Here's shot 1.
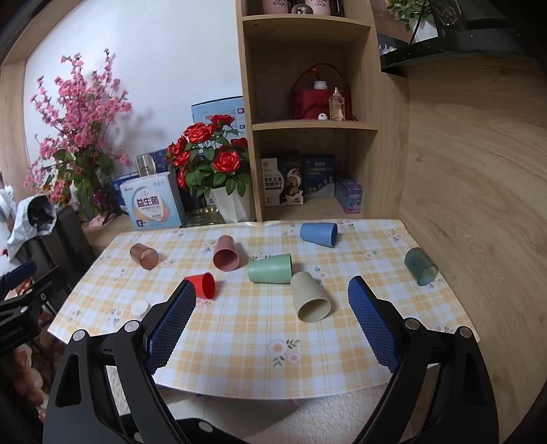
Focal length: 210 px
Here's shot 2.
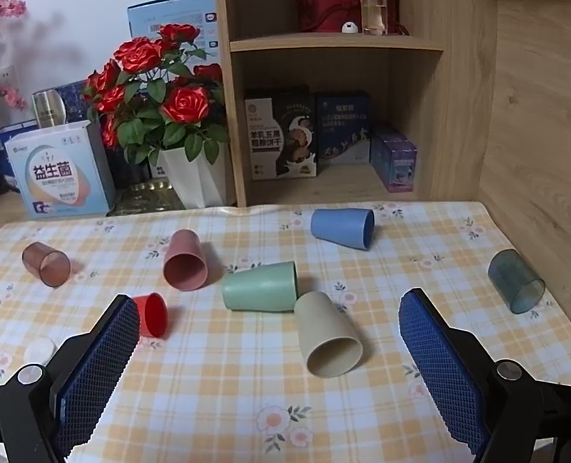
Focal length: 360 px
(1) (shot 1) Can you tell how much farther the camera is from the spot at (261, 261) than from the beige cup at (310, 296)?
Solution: 0.119 metres
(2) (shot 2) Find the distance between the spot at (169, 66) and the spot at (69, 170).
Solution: 0.426 metres
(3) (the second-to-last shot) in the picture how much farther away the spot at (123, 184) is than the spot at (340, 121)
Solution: 0.156 metres
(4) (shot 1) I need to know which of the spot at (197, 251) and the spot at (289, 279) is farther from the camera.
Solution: the spot at (197, 251)
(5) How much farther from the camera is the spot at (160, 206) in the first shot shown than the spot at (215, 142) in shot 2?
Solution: 0.200 metres
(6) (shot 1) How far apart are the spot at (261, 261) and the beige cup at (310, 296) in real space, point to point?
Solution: 0.162 metres
